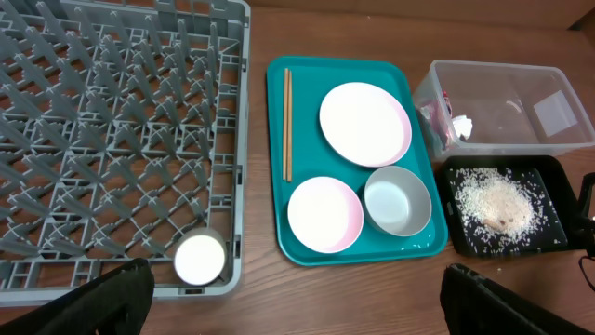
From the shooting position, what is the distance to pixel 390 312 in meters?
0.477

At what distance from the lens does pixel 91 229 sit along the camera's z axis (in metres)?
0.422

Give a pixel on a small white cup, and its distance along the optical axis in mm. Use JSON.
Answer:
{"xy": [201, 259], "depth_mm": 347}

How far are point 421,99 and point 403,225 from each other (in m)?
0.268

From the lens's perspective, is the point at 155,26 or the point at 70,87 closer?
the point at 70,87

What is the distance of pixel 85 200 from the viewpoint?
437 millimetres

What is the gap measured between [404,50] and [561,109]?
13.70 inches

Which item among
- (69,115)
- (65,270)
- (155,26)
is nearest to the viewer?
(65,270)

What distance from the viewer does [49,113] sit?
462mm

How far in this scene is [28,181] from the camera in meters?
0.430

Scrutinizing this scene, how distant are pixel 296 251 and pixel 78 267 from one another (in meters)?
0.300

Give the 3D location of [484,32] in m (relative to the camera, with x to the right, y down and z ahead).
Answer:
(0.495, -0.362, 0.794)

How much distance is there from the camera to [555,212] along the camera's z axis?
0.608 m

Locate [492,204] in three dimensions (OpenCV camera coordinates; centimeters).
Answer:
(38.0, 7.0, 58.9)

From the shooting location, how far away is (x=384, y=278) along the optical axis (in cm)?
49.6

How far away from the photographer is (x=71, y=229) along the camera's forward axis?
0.415 m

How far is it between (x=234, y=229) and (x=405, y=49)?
58.8 centimetres

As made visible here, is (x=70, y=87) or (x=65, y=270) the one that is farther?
(x=70, y=87)
